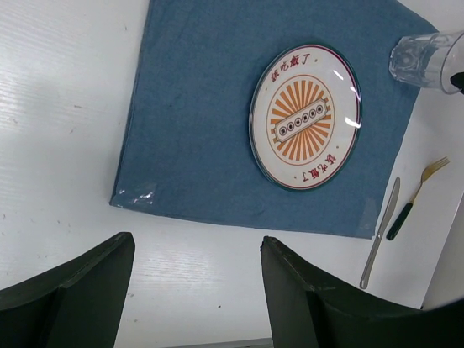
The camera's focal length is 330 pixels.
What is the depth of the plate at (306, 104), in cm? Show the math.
True span ≈ 19.5 cm
Edge pixels: (305, 44), (305, 189)
Apparent span = 189 - 44 = 145 px
Distance from the camera = focal length * true span / apparent span = 330 * 19.5 / 145 = 44.4 cm
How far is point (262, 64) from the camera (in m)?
0.414
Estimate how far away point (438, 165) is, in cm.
64.7
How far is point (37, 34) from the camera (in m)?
0.308
